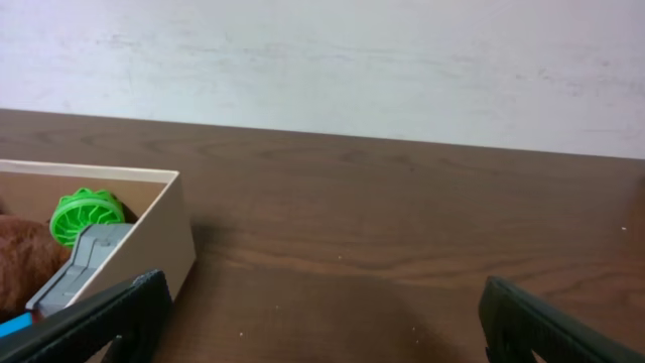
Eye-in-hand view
[INFO] jaw tip to the green toy distance: 252 mm
